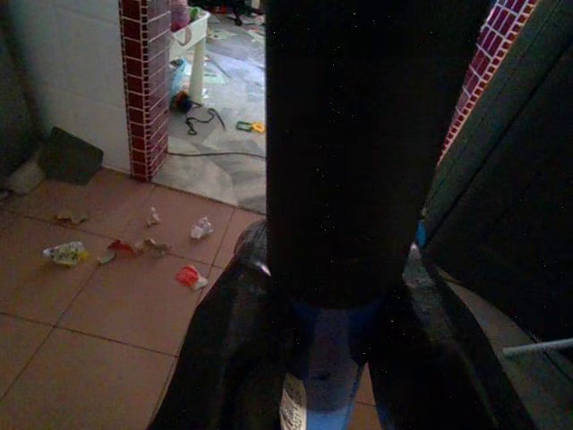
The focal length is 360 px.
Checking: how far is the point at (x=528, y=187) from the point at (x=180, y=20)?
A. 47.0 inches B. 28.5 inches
A
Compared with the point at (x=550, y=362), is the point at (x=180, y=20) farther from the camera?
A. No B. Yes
B
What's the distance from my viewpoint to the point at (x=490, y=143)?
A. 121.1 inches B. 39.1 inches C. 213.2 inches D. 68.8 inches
B
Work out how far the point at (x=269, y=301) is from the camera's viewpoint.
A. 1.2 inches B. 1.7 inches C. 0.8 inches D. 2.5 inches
D
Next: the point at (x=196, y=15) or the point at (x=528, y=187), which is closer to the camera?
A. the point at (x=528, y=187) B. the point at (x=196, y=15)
A
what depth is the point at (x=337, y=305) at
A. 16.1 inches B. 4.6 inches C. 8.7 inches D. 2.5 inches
D
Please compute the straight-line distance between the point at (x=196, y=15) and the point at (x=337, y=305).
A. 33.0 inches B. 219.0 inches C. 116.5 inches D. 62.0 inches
D
